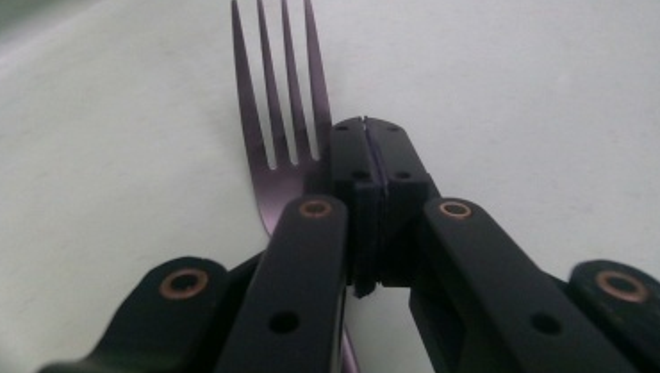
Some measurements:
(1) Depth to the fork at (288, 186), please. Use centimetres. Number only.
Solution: 10
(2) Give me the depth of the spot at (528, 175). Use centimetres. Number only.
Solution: 12
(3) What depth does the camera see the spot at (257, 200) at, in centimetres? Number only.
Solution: 10
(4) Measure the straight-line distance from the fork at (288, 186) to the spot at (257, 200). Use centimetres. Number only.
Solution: 1
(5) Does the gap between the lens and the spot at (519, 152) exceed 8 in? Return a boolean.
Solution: false
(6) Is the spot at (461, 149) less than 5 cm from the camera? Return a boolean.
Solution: false
